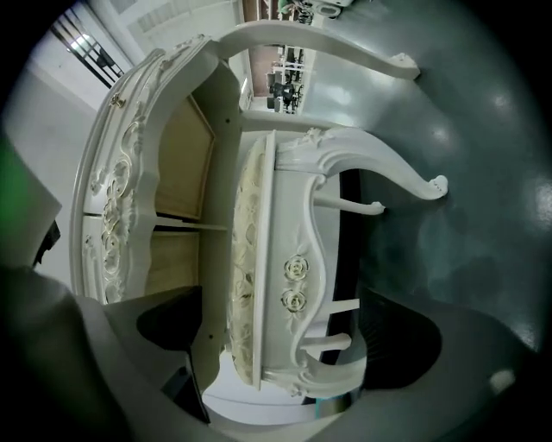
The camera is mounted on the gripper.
The z-distance from the camera to the point at <366, 235> is 45.7 cm.
The z-distance from the camera to the point at <382, 260> is 36.6 cm.
The z-distance from the camera to the point at <298, 129> is 47.5 cm.
